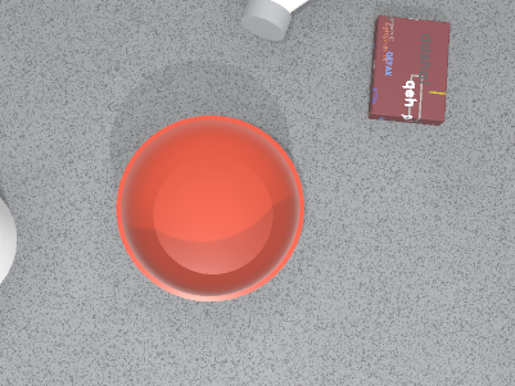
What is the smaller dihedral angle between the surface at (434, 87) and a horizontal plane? 0 degrees
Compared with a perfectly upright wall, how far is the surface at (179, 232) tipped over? 90 degrees
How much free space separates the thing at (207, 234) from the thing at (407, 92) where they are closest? 7.2 centimeters
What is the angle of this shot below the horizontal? 81 degrees
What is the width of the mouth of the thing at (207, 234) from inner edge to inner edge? 10.7 centimeters
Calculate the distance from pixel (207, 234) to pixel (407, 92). 16.5 centimeters
